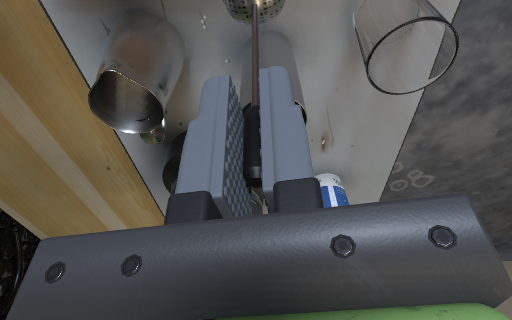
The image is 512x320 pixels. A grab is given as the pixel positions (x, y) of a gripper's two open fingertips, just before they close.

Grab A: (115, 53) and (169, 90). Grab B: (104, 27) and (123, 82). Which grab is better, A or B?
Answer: B

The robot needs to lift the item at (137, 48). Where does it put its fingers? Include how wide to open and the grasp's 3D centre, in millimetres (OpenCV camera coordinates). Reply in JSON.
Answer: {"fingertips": [[95, 50], [181, 84]], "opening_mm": 82, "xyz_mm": [-112, -89, 316]}

